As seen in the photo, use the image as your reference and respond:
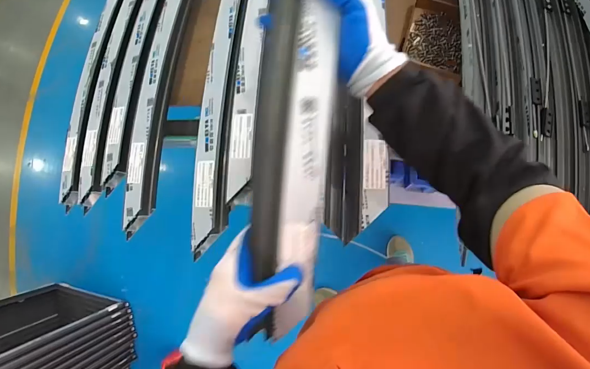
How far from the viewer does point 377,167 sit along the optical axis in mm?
458

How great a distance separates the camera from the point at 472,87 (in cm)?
43.1

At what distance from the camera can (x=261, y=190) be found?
1.184ft

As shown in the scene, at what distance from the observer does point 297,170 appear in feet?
1.05

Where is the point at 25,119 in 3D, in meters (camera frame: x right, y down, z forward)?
(-1.917, -0.498, 1.783)

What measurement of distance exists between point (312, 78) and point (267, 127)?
78 mm

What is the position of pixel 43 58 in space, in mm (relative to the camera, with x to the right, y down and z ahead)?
(-2011, -1030, 1968)

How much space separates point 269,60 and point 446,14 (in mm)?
503

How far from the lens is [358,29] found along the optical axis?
301 millimetres

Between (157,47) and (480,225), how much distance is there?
602 millimetres

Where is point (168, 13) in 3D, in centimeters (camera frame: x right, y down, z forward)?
(-25.6, -34.1, 57.2)

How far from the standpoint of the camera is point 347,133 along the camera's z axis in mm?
517

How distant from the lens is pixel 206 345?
297 mm

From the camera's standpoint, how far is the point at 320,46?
31.1 centimetres

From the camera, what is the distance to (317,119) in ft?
1.05
